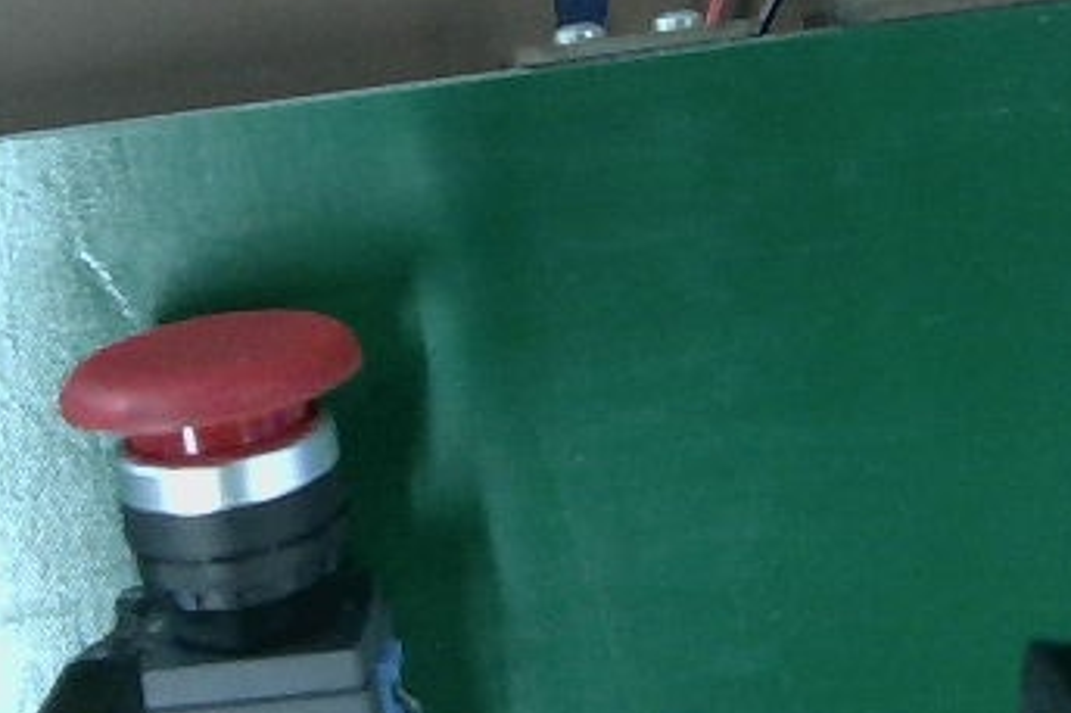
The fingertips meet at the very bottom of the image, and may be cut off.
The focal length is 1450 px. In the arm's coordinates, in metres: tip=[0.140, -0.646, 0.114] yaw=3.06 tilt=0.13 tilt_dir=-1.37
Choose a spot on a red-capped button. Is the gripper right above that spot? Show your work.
Red-capped button: at (222, 387)
Spot straight below the gripper: (563, 568)
Gap right in the image: about -0.045 m
Gap up in the image: about 0.029 m
Image right, in the arm's axes = (cos(yaw), sin(yaw)) = (cos(3.06), sin(3.06)) = (-0.997, 0.082)
Image up, in the arm's axes = (-sin(yaw), cos(yaw)) = (-0.082, -0.997)
Move = gap right * image right + gap up * image up = -0.045 * (-0.997, 0.082) + 0.029 * (-0.082, -0.997) = (0.042, -0.033) m
Target = tip + move = (0.140, -0.646) + (0.042, -0.033) = (0.182, -0.679) m
Length of the move = sqrt(0.042^2 + (-0.033)^2) = 0.053 m
Lined up (within 0.02 m)? 0.053 >= 0.02, so no
